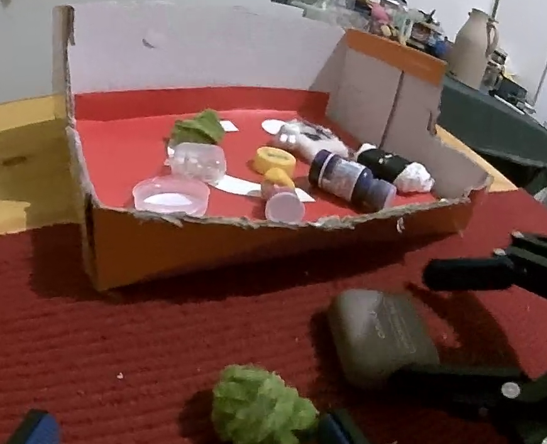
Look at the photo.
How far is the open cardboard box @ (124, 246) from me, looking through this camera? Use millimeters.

Looks like 131 millimeters.

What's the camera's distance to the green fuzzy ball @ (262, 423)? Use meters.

0.099 meters.

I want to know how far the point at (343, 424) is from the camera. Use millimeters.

Maybe 92 millimeters.

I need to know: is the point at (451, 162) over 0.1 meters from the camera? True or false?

True.

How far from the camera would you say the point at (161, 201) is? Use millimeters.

192 millimeters or so.

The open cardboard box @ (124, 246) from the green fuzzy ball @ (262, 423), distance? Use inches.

I'd say 3.1 inches.

